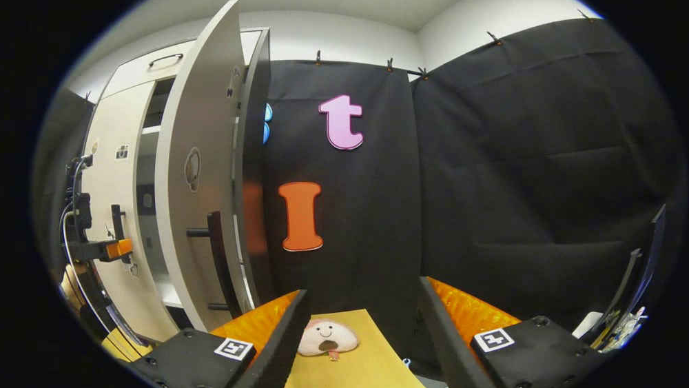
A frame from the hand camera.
| range to pixel <400, 281> (centimetres) | 29.9 |
| camera depth of pixel <426, 262> (centimetres) | 30.7 |
| larger camera distance pixel <285, 45> or pixel <452, 158> | pixel <285, 45> |
| pixel <297, 185> z-depth (centimetres) | 25.5 |
| range pixel <297, 185> to pixel <426, 262> (centimetres) | 23.0 |
| pixel <510, 196> ↔ pixel <452, 158> distance (centimetres) | 10.3 |
